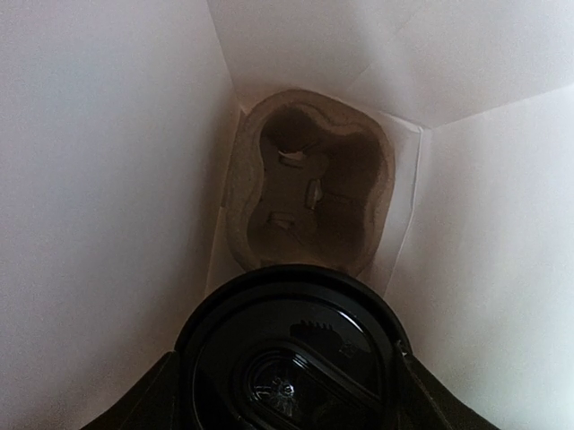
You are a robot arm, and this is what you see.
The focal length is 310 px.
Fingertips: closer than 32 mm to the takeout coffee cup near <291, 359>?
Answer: Yes.
